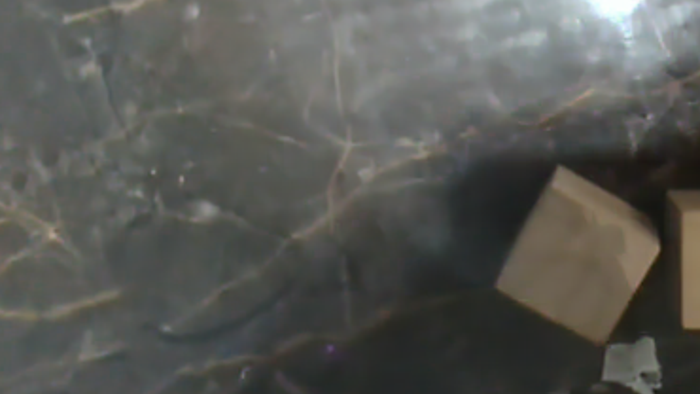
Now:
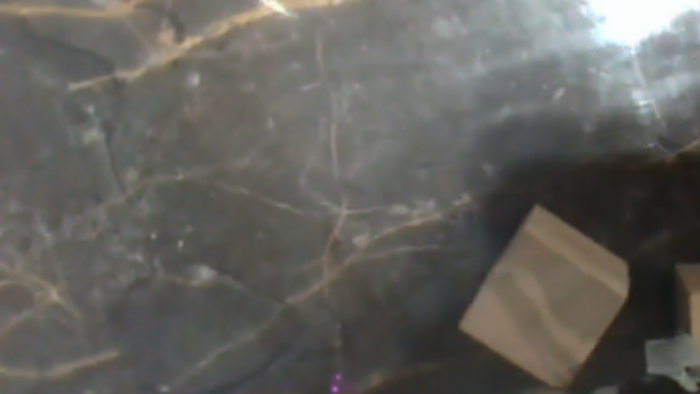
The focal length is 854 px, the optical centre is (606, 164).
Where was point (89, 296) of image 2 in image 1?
[88, 234]
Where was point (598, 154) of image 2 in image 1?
[603, 84]
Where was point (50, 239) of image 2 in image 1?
[46, 176]
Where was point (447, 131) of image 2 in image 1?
[451, 62]
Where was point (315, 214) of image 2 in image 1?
[319, 148]
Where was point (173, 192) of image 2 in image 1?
[172, 126]
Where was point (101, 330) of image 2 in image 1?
[100, 269]
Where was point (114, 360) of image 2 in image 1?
[114, 300]
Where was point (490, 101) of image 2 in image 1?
[494, 31]
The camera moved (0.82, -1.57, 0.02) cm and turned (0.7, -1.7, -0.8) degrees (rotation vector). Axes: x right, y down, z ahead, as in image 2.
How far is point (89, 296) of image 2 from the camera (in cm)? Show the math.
Same point in image 1: (88, 234)
Lens distortion: small
With the camera's turn undone = (88, 234) rotated by (-0.7, 1.7, 0.8) degrees = (121, 236)
Shift in y = 236 - 296 = -60 px
Pixels from centre = 236 - 164 = 72 px
Depth = (focal length * move down - pixels from centre * move ahead) / shift = (854 * (-1.57) - 72 * 0.02) / (-60) = (-1340.78 - 1.44) / (-60) = -1342.22 / (-60) = 22.4 cm
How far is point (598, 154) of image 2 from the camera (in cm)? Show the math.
Same point in image 1: (603, 84)
Lens distortion: small
With the camera's turn undone = (603, 84) rotated by (-0.7, 1.7, 0.8) degrees = (629, 95)
Shift in y = 95 - 154 = -59 px
Pixels from centre = 95 - 164 = -69 px
Depth = (focal length * move down - pixels from centre * move ahead) / shift = (854 * (-1.57) - (-69) * 0.02) / (-59) = (-1340.78 - (-1.38)) / (-59) = -1339.4 / (-59) = 22.7 cm
